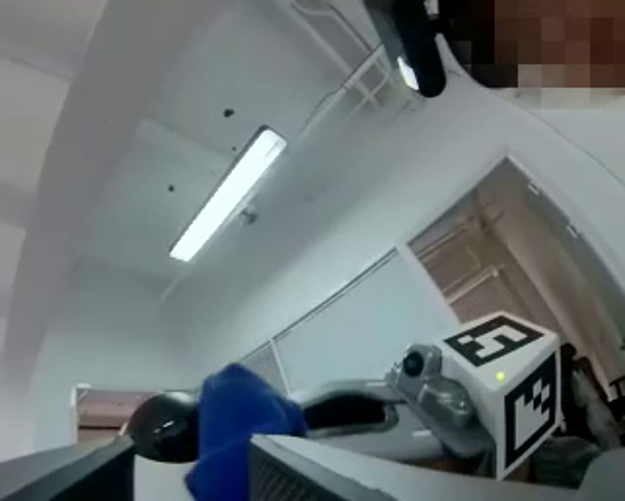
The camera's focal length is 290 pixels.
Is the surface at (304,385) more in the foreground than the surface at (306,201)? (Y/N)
Y.

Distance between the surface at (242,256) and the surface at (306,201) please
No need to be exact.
3 feet.

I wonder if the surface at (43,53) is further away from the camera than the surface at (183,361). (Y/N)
N.

